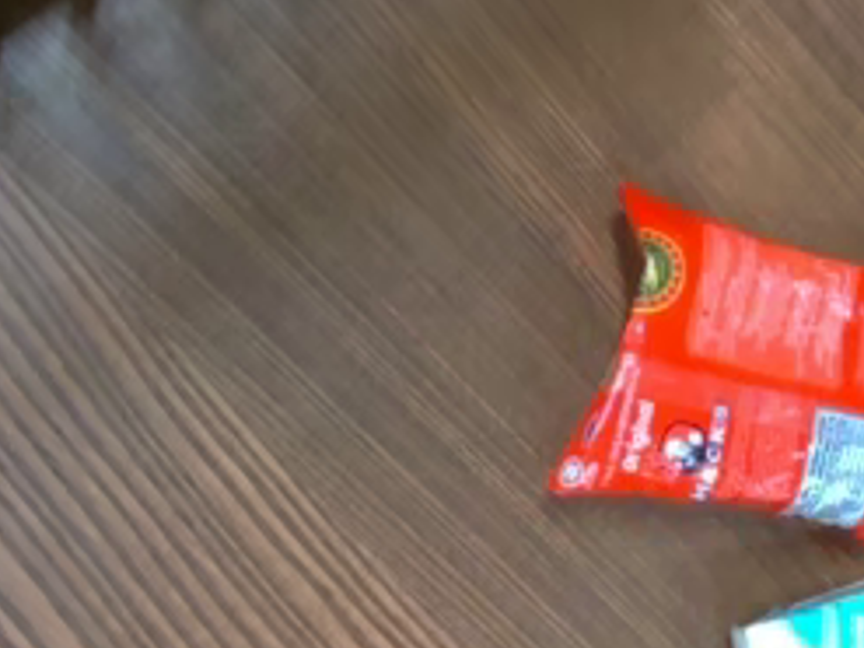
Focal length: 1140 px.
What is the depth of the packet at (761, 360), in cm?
39.0
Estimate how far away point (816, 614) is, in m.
0.395
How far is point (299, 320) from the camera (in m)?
0.373
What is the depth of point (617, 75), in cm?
41.5
